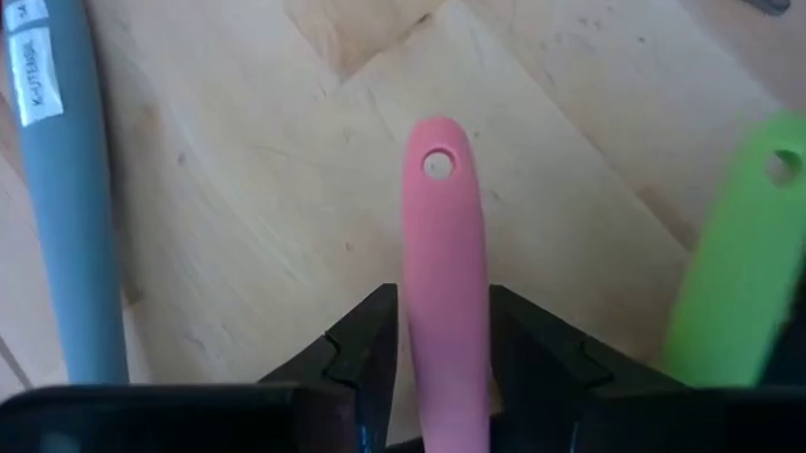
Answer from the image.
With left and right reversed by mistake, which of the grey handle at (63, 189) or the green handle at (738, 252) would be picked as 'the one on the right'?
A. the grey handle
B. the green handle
A. the grey handle
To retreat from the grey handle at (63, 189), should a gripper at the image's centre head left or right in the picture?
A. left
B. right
B. right
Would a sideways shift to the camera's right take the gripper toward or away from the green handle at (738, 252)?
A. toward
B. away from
A. toward
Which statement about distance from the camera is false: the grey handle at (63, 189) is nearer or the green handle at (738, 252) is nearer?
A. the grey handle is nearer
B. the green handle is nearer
A. the grey handle is nearer
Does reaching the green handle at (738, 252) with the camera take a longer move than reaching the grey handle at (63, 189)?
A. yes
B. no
B. no
